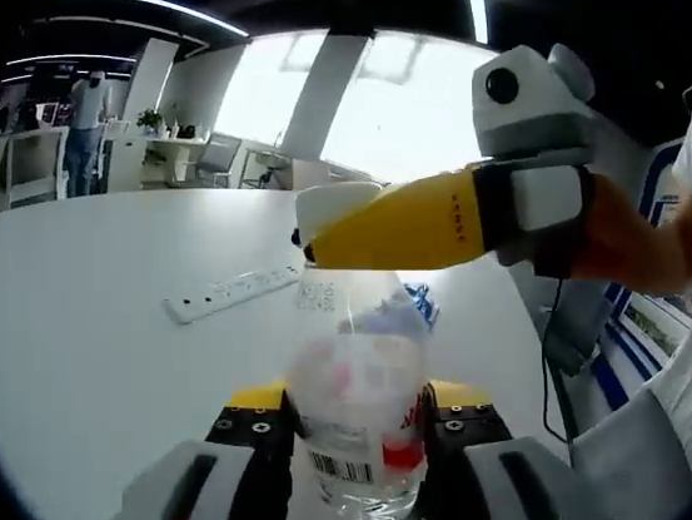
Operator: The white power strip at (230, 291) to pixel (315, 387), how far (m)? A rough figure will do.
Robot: Around 0.3 meters.
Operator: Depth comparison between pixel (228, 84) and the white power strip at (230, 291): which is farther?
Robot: Pixel (228, 84).
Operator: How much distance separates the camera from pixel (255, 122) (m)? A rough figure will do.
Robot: Around 3.2 meters.
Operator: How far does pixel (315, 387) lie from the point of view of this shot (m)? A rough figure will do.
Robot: Around 0.1 meters.
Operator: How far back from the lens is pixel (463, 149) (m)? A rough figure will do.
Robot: Around 2.1 meters.
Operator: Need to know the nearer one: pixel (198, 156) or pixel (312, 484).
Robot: Pixel (312, 484).
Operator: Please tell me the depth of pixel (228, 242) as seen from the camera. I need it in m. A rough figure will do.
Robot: Around 0.5 meters.
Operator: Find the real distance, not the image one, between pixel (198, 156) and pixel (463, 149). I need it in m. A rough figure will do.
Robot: Around 2.6 meters.
